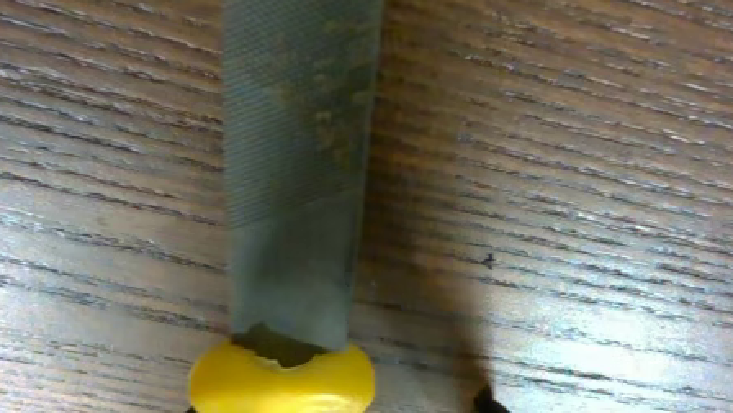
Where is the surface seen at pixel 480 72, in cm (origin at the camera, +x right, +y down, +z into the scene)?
(1.4, -1.7, 6.9)

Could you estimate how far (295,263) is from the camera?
0.07m

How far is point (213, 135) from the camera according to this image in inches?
2.79

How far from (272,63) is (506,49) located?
29 millimetres

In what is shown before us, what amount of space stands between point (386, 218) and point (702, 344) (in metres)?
0.06

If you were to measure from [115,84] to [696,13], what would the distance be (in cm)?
7.2

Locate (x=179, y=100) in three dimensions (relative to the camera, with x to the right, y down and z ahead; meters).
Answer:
(-0.024, -0.014, 0.069)

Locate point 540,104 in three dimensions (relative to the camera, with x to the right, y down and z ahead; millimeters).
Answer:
(23, -13, 71)

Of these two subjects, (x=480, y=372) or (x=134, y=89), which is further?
(x=480, y=372)

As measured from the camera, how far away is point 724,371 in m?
0.09

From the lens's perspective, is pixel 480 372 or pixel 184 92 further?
pixel 480 372

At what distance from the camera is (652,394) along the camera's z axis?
0.09 m

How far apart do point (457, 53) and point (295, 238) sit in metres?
0.03

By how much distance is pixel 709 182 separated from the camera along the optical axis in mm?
76

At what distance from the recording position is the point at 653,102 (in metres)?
0.07

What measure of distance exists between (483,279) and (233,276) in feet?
0.12

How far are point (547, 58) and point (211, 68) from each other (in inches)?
1.65

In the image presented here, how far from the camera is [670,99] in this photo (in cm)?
7.1

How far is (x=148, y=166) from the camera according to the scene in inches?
2.86

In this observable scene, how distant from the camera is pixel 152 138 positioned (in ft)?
0.23
